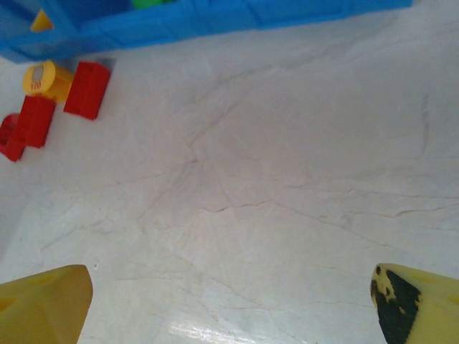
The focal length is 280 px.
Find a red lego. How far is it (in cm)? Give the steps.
Position in the image: (91, 78)
Edges: (79, 114), (96, 63)
Size in pixels = √((96 − 79)² + (114 − 63)²) = 54 px
Actual size ≈ 6.1 cm
Distance from the camera = focal length × actual size / size in pixels = 280 × 6.1 / 54 = 31.6 cm
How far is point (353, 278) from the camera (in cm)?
20.1
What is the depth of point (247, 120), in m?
0.25
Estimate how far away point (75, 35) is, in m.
0.29
